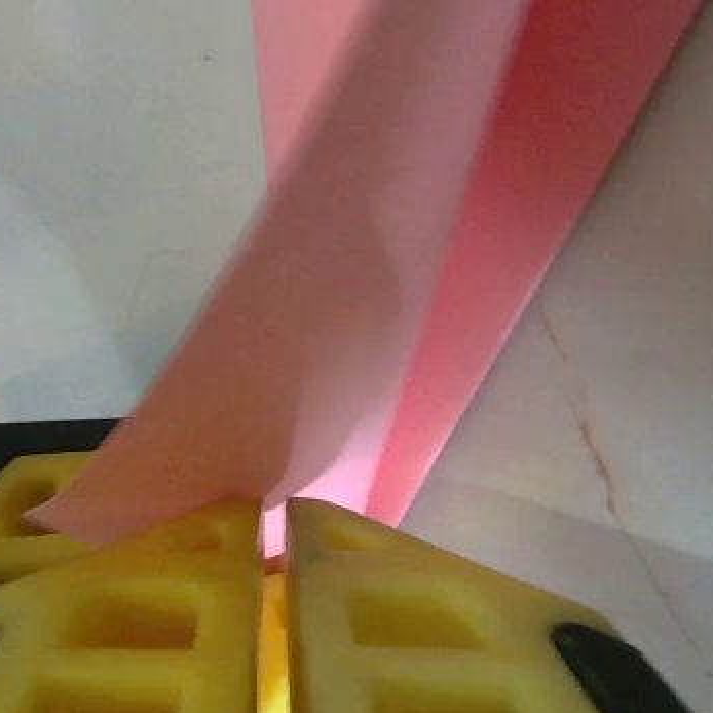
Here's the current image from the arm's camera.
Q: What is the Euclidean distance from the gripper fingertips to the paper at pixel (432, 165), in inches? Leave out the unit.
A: 1.8
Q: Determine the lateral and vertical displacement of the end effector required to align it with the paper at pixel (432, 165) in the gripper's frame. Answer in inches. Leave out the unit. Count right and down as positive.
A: (0.7, -1.5)
